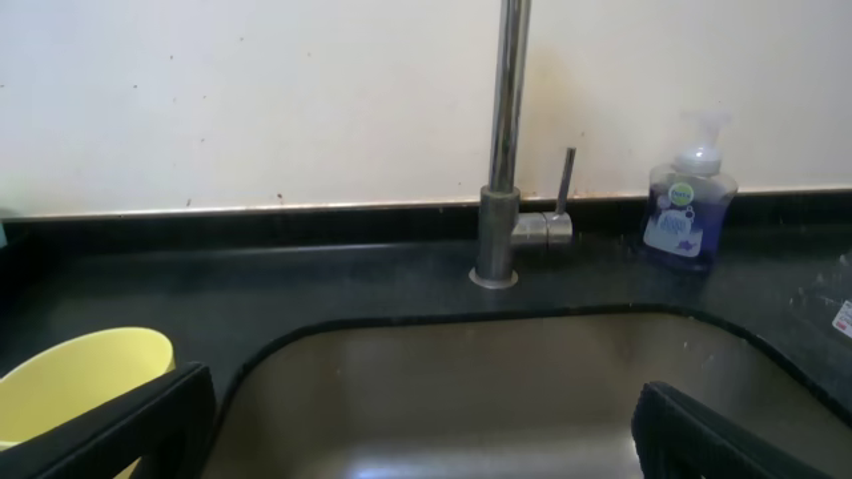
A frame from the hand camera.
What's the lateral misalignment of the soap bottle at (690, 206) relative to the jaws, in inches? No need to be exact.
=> 11 inches to the right
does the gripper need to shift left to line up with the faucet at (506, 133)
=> Nope
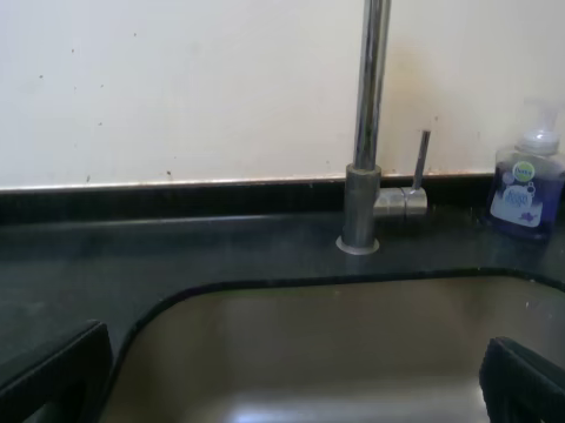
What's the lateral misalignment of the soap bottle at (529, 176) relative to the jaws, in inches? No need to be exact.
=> 10 inches to the right
